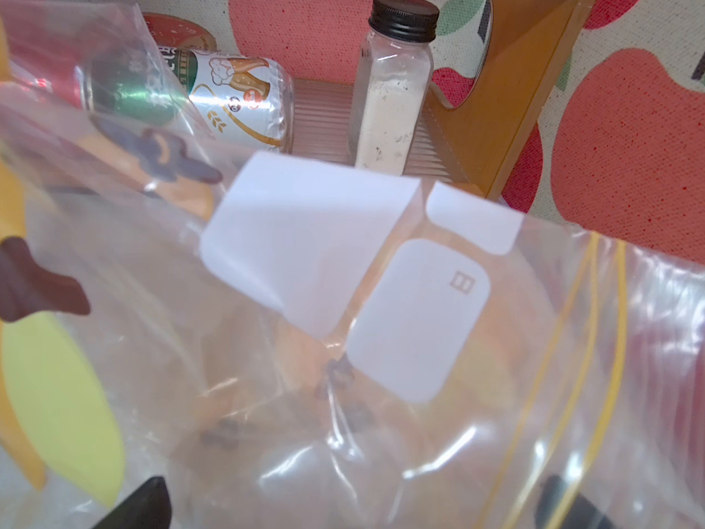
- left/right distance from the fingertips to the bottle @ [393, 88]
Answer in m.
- 0.027 m right.
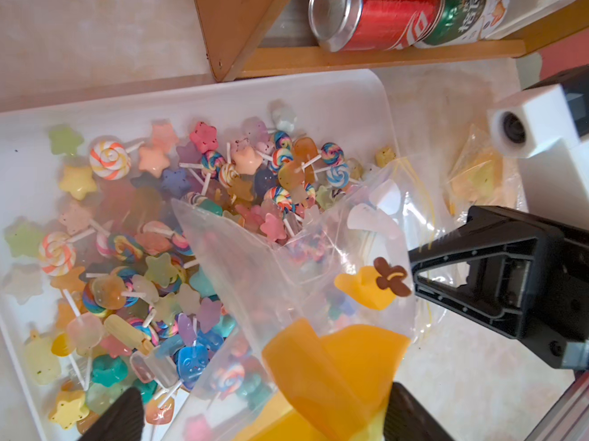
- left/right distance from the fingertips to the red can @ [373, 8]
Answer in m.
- 0.093 m right.
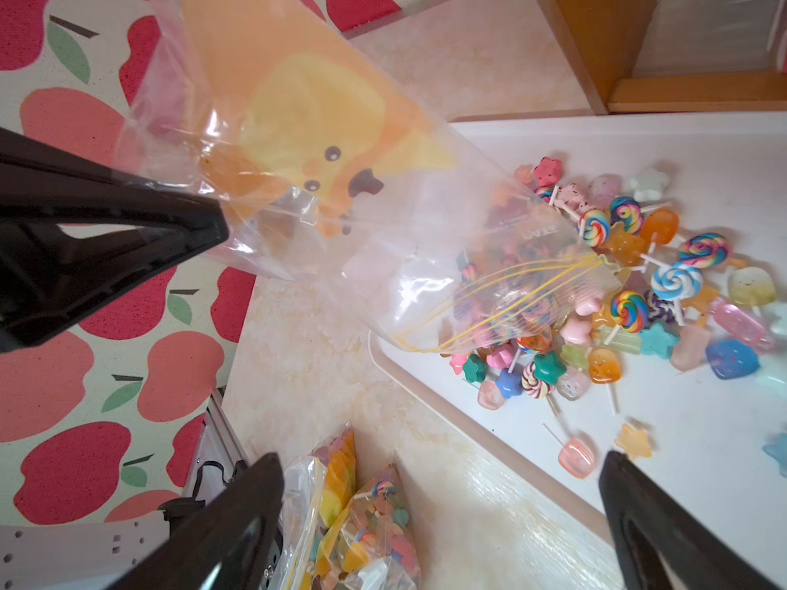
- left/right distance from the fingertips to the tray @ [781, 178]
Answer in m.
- 0.202 m right.
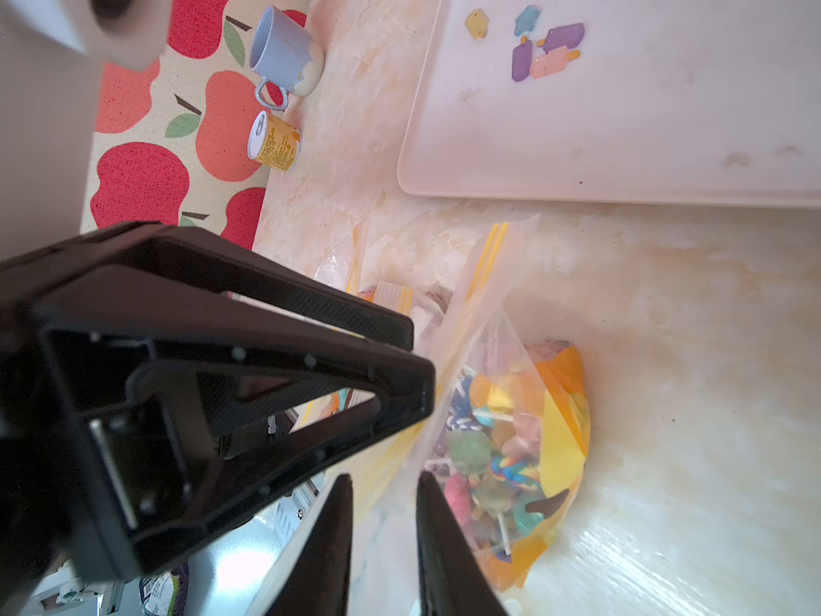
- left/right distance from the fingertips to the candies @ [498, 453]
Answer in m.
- 0.061 m right.
